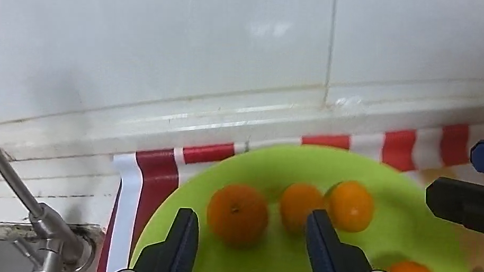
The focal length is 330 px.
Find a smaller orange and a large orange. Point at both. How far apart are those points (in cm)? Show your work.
Smaller orange: pixel (348, 199), depth ≈ 20.3 cm
Large orange: pixel (236, 214), depth ≈ 19.8 cm
Gap in the image plane ≈ 7.3 cm
Depth gap = 20.3 - 19.8 = 0.5 cm
Distance = sqrt(gap in the image plane^2 + depth gap^2) = sqrt(7.3^2 + 0.5^2) = 7.3 cm
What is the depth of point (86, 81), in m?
0.23
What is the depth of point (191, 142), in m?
0.26
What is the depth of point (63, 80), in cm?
22.5
